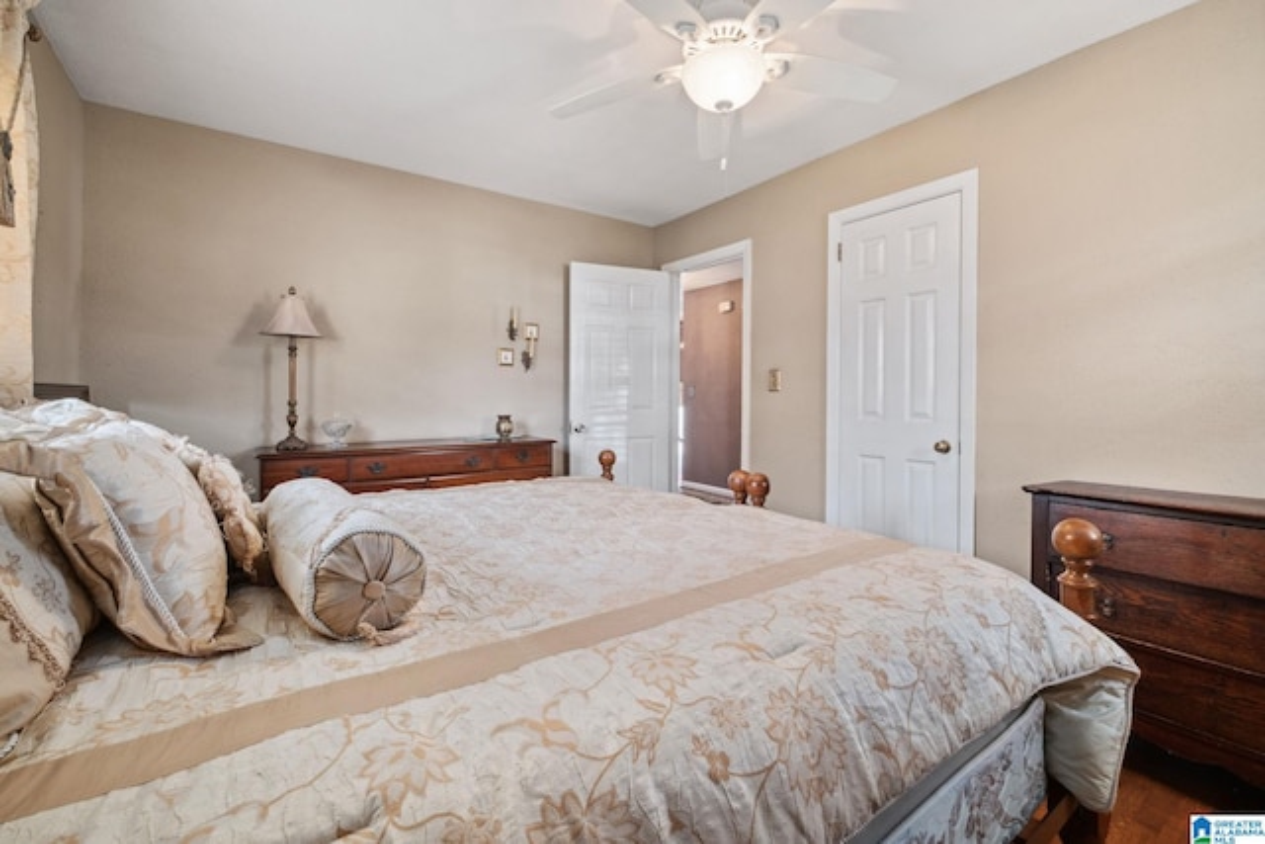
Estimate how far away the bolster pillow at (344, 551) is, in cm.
85.6
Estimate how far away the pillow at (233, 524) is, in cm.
113.0
